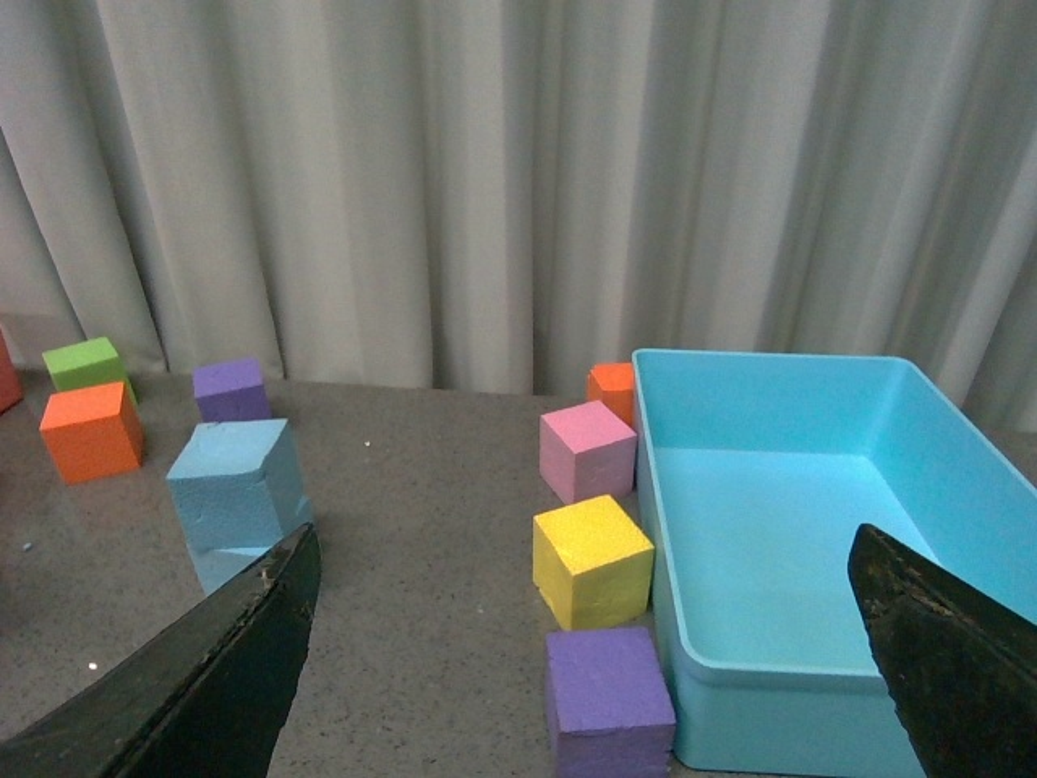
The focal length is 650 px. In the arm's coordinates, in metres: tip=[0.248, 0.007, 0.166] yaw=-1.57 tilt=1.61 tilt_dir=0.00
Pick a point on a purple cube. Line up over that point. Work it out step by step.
Purple cube: pixel (610, 709)
Spot straight below the gripper: below the image
Gap right in the image ≈ 0.030 m
Gap up in the image ≈ 0.129 m
Image right, in the arm's axes = (cos(yaw), sin(yaw)) = (cos(-1.57), sin(-1.57)) = (0.001, -1.000)
Image up, in the arm's axes = (-sin(yaw), cos(yaw)) = (1.000, 0.001)
Move = gap right × image right + gap up × image up = 0.030 × (0.001, -1.000) + 0.129 × (1.000, 0.001) = (0.129, -0.030) m
Goal = tip + move = (0.248, 0.007) + (0.129, -0.030) = (0.377, -0.023) m
Length of the move = √(0.129² + (-0.030)²) = 0.132 m
Lined up already (within 0.02 m)? 0.132 ≥ 0.02, so no
